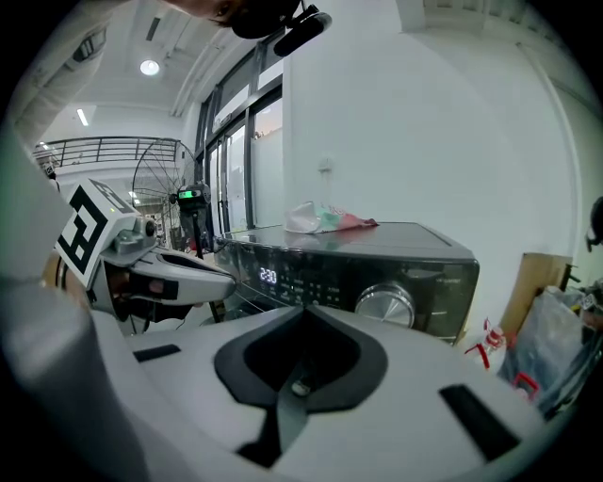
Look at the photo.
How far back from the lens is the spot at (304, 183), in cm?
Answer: Approximately 123.3 cm
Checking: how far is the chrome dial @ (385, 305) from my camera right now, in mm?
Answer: Approximately 133 mm
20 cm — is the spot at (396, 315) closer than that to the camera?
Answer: Yes
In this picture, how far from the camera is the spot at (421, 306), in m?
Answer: Approximately 0.116 m
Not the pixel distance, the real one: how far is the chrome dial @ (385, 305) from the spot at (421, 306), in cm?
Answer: Approximately 3.9 cm
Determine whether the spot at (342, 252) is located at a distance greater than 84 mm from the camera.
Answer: Yes
